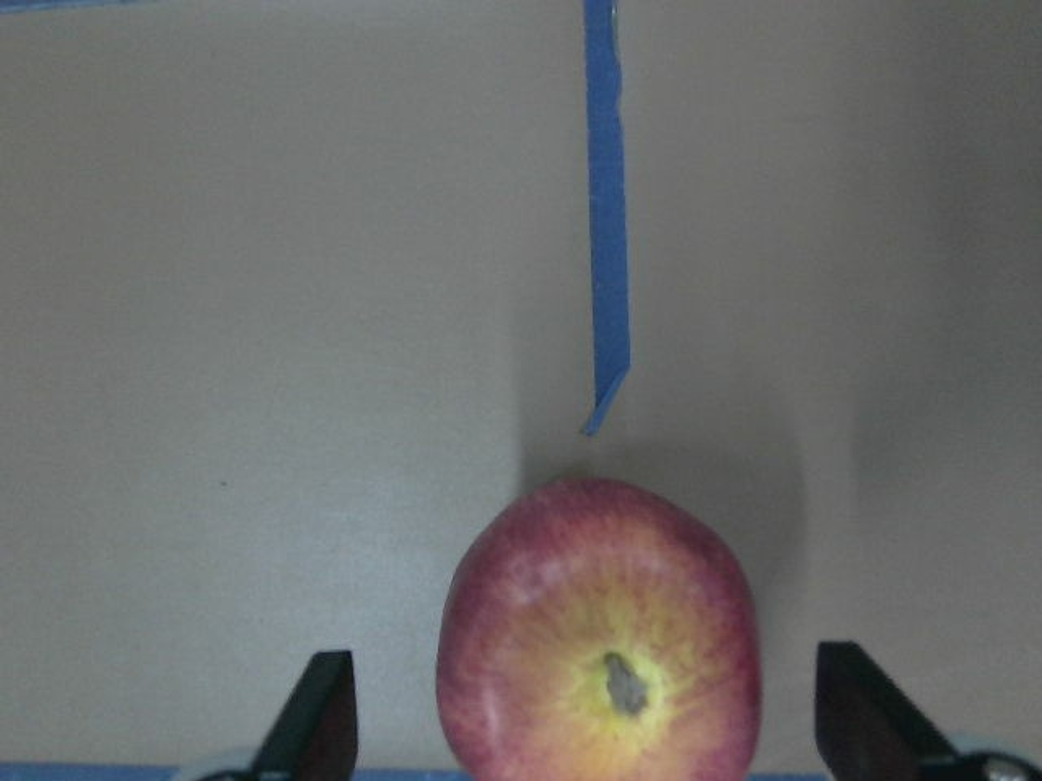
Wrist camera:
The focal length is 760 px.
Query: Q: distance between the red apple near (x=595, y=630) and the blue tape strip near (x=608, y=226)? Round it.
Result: approximately 11 cm
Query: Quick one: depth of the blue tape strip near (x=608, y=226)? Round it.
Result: approximately 21 cm
